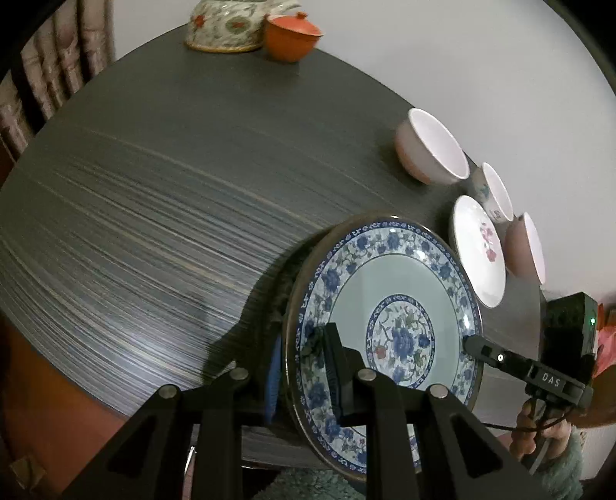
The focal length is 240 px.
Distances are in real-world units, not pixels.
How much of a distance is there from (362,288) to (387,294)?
3.2cm

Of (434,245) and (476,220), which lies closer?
(434,245)

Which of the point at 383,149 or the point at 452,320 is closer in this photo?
the point at 452,320

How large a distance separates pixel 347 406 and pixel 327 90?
391mm

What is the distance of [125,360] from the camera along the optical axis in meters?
0.13

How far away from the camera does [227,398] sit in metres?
0.07

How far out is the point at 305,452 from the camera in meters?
0.15

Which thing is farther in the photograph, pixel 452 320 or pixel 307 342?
pixel 452 320

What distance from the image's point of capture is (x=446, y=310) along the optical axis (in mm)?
219

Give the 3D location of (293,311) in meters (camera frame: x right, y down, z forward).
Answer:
(-0.007, 0.025, 0.124)

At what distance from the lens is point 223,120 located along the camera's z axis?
0.21m

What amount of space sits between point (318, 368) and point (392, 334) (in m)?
0.09

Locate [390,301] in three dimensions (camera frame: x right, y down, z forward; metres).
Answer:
(0.072, 0.032, 0.195)

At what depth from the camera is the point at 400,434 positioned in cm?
4.9

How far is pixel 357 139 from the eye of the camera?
283mm

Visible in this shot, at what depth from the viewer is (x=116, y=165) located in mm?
157

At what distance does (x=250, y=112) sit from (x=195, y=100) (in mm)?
70

